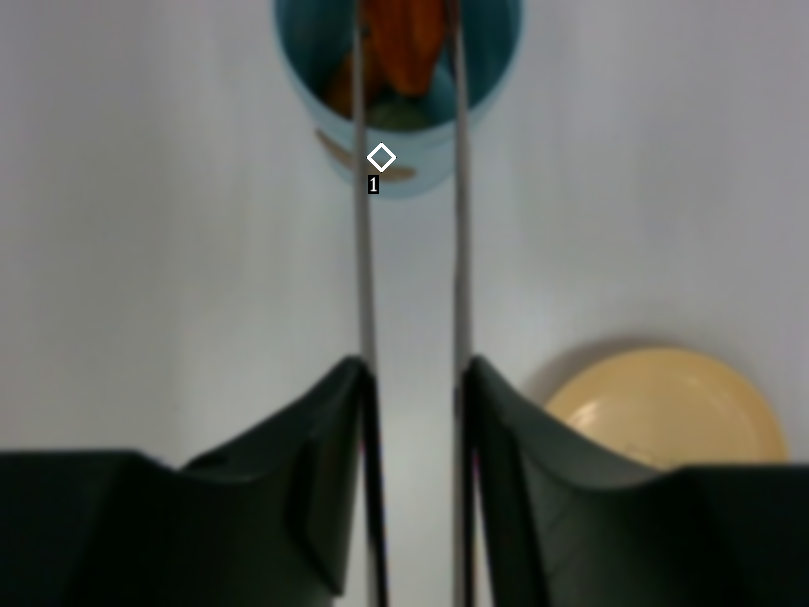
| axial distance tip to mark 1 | 124mm |
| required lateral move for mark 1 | left |
